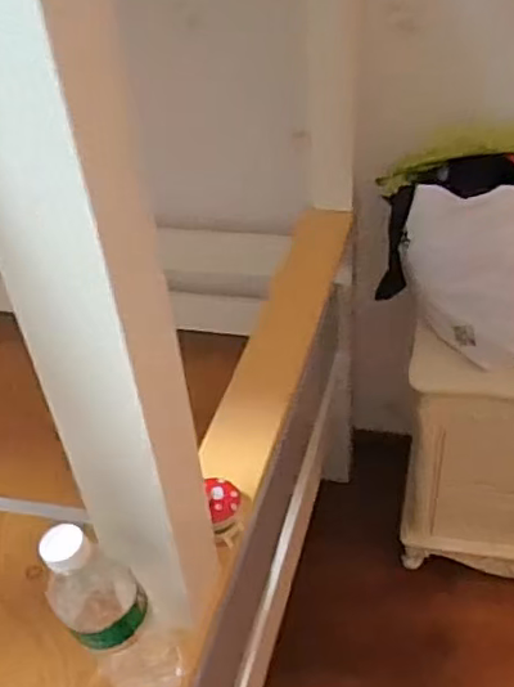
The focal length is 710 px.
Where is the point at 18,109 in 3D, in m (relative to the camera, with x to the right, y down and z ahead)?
(-0.123, -0.119, 0.396)

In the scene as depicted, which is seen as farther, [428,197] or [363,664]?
[363,664]

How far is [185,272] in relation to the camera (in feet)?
5.043

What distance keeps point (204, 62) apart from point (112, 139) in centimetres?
22.5

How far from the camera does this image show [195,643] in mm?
665

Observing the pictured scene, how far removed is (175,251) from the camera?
4.986 ft

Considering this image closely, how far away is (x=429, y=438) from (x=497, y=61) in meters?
0.718

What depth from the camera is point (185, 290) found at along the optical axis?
1.554 meters

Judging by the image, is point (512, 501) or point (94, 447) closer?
point (94, 447)

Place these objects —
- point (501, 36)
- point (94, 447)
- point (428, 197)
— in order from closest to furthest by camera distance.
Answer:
point (94, 447), point (428, 197), point (501, 36)

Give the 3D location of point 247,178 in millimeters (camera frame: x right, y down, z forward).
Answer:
(-15, -314, 1439)

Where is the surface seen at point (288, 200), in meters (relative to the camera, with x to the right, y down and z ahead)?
(0.064, -0.273, 1.433)

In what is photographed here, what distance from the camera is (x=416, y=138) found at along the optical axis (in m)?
1.485

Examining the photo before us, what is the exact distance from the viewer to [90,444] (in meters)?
0.547

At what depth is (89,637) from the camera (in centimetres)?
53.7

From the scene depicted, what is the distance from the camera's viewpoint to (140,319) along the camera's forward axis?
160.0 centimetres

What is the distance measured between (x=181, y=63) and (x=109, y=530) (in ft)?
3.292

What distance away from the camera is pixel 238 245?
4.930 ft

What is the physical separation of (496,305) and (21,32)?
0.998 metres

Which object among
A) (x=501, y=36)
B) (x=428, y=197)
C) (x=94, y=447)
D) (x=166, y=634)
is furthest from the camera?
(x=501, y=36)

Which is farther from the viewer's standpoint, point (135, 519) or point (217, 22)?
point (217, 22)

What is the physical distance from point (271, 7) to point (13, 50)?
1.006 m

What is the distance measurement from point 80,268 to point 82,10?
1.009 meters
